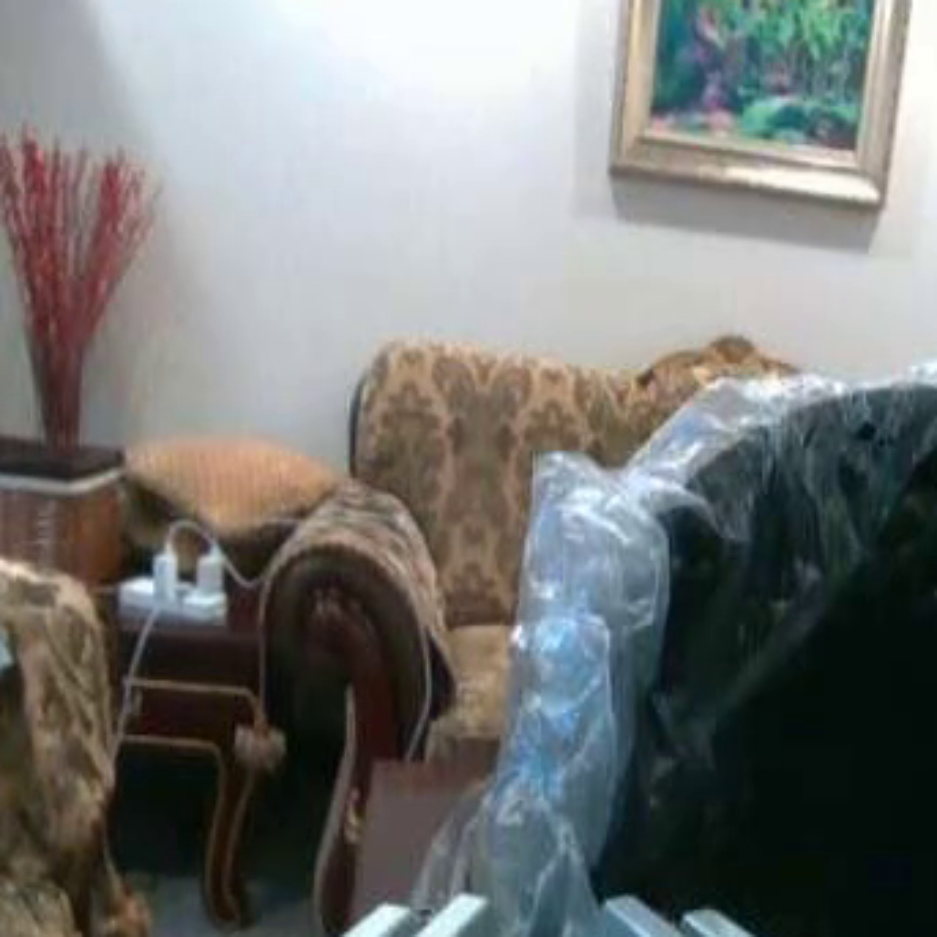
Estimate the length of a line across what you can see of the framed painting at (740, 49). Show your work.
Real size ≈ 78.1 cm
Edge pixels: (624, 37), (899, 67)
Apparent size = sqrt((899 - 624)^2 + (67 - 37)^2) = 277 px
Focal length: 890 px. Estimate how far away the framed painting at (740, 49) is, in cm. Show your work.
Distance = focal length * real size / apparent size = 890 * 78.1 / 277 = 250.9 cm
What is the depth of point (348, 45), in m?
2.411
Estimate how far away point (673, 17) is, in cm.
244.9
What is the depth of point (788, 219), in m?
2.554
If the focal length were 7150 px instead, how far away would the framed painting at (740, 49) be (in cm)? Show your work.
Distance = focal length * real size / apparent size = 7150 * 78.1 / 277 = 2015.9 cm
